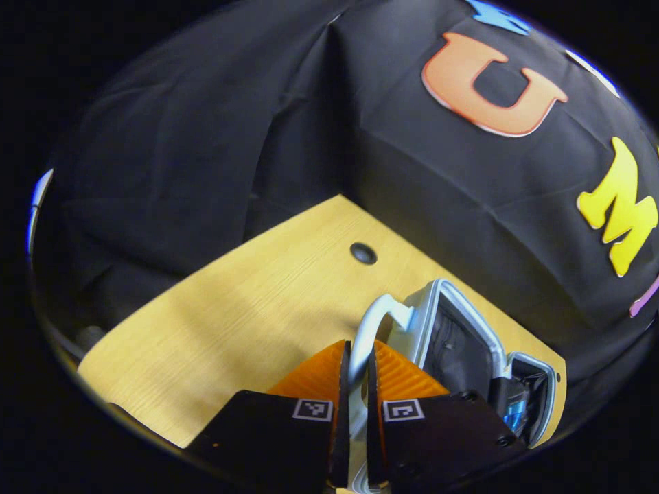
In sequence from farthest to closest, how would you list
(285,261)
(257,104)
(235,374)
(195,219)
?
1. (195,219)
2. (257,104)
3. (285,261)
4. (235,374)

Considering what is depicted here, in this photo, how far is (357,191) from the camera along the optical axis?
1.495ft

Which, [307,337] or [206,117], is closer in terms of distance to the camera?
[307,337]

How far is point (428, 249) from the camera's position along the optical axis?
1.440ft

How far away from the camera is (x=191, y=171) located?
383mm

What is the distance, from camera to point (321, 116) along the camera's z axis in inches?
15.27

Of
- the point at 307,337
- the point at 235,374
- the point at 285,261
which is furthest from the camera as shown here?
the point at 285,261

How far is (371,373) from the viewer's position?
0.302 feet

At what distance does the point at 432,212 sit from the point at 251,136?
16.94 inches

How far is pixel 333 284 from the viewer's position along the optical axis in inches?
11.15

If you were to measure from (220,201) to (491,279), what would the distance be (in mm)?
680

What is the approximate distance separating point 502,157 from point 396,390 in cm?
44.2

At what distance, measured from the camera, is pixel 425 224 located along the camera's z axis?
415 mm

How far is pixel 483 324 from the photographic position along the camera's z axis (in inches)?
9.25

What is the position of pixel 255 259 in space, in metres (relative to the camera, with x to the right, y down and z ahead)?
(-0.092, 0.017, 0.260)

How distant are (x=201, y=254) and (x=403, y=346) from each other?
58.5 cm

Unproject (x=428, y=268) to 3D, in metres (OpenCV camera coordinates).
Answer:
(0.202, 0.051, 0.410)

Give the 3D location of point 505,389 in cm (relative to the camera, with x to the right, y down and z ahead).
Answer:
(22.4, 22.4, 15.5)

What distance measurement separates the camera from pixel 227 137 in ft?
1.219

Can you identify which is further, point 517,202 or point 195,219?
point 195,219

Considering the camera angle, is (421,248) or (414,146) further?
(421,248)

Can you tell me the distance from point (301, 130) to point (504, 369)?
63.0 cm

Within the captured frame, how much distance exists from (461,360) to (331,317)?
7.16 inches
